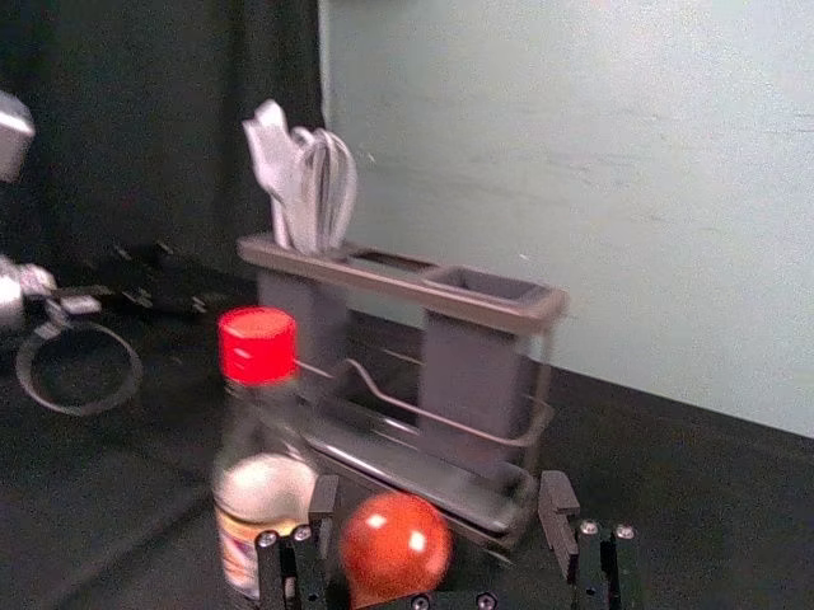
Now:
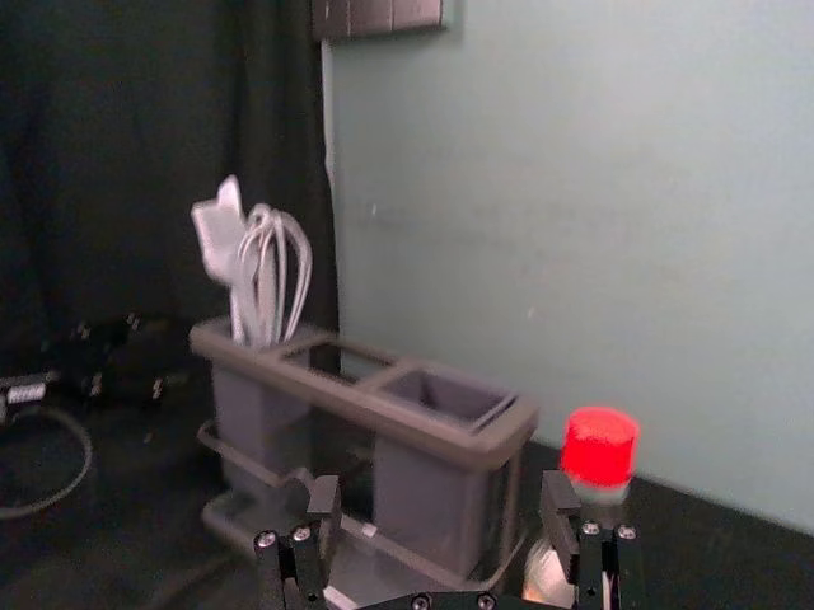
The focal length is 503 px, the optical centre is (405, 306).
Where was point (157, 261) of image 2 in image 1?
[159, 203]
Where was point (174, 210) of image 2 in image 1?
[176, 148]
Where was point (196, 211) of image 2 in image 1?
[252, 127]
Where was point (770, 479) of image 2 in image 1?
[735, 402]
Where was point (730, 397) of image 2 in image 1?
[704, 328]
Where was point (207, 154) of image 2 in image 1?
[208, 97]
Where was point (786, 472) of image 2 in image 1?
[749, 394]
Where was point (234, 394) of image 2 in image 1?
[284, 298]
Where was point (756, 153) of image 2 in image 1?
[738, 100]
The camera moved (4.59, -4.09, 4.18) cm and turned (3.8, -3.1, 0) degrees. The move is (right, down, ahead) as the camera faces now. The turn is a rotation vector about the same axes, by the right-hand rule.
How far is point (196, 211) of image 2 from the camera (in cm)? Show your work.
Match in image 1: (252, 127)
Lens distortion: small
With the camera's turn undone = (252, 127) rotated by (-3.8, 3.1, 0) degrees = (284, 166)
Parallax in x = 284 - 196 = 88 px
Pixels from centre = 284 - 405 = -121 px
Depth = (focal length · move right - pixels from centre · move ahead) / parallax = (503 · 4.59 - (-121) · 4.18) / 88 = (2308.77 - (-505.78)) / 88 = 2814.55 / 88 = 32.0 cm
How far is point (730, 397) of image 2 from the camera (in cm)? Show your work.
Match in image 1: (704, 328)
Lens distortion: small
With the camera's turn undone = (704, 328) rotated by (-3.8, 3.1, 0) degrees = (744, 363)
Parallax in y = 363 - 397 = -34 px
Pixels from centre = 363 - 306 = 57 px
Depth = (focal length · move down - pixels from centre · move ahead) / parallax = (503 · (-4.09) - 57 · 4.18) / (-34) = (-2057.27 - 238.26) / (-34) = -2295.53 / (-34) = 67.5 cm
